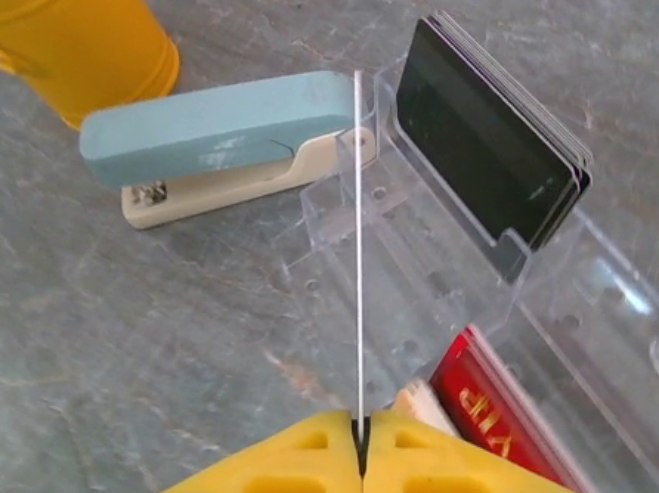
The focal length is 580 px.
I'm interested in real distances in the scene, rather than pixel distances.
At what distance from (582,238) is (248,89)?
0.186 metres

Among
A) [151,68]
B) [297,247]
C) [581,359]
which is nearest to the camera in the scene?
[581,359]

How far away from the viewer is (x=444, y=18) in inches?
8.20

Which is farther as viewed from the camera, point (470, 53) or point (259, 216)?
point (259, 216)

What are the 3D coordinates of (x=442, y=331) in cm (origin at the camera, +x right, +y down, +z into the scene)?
(5.5, 4.1, 27.7)

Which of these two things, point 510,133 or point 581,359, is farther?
point 581,359

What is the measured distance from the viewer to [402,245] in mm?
302

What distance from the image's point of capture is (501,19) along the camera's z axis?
0.353 meters

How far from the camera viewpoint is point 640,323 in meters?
0.256

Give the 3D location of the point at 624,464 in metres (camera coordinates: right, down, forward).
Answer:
(0.122, 0.090, 0.234)

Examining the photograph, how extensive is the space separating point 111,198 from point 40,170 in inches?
2.55

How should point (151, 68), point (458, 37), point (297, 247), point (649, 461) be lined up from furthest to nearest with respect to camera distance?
point (151, 68), point (297, 247), point (649, 461), point (458, 37)

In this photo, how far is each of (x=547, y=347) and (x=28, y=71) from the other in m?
0.321

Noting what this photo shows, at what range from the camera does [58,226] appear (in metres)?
0.364

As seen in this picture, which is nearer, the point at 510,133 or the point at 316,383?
the point at 510,133

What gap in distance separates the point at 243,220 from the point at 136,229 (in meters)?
0.067

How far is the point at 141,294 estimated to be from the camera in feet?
1.075

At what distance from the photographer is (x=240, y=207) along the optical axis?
13.30 inches

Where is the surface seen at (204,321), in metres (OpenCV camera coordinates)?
(-0.065, 0.039, 0.311)

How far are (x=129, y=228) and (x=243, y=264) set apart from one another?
8.0cm

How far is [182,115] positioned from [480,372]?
0.638 ft

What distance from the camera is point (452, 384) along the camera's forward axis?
21.2 cm

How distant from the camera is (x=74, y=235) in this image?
358 millimetres
